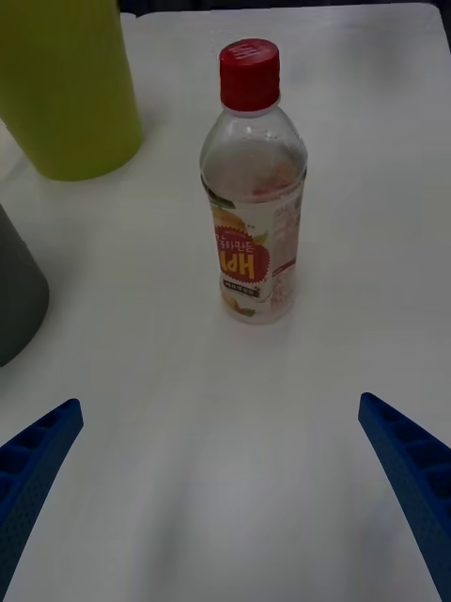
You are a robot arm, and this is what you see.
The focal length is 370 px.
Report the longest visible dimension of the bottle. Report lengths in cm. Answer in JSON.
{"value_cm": 20.8}

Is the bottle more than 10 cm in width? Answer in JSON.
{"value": false}

